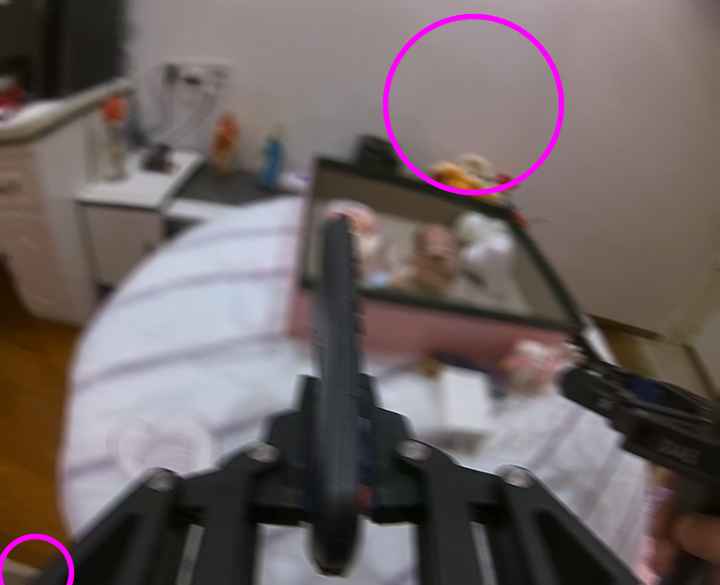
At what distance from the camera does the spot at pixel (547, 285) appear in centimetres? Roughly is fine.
34 centimetres
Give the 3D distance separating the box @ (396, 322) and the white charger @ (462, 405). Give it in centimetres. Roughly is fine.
8 centimetres
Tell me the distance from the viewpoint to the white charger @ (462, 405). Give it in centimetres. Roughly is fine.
22 centimetres
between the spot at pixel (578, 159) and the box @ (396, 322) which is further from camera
the spot at pixel (578, 159)
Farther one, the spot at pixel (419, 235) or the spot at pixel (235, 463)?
the spot at pixel (419, 235)
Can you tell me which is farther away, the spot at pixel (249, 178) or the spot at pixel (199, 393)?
the spot at pixel (249, 178)
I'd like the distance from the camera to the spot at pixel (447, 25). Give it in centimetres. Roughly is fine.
82 centimetres
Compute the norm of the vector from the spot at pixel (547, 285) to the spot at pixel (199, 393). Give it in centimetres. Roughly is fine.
36 centimetres
